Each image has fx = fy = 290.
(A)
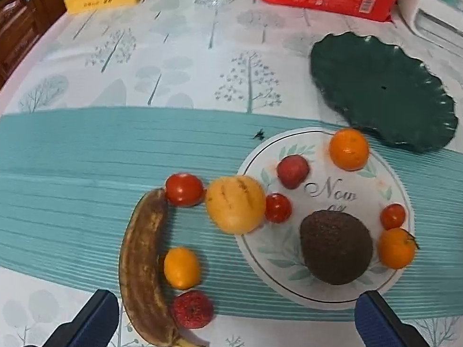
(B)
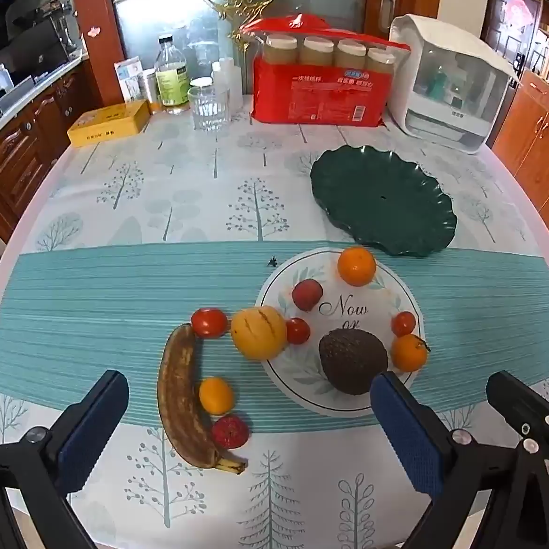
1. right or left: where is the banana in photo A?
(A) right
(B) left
B
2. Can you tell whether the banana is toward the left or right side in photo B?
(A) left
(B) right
A
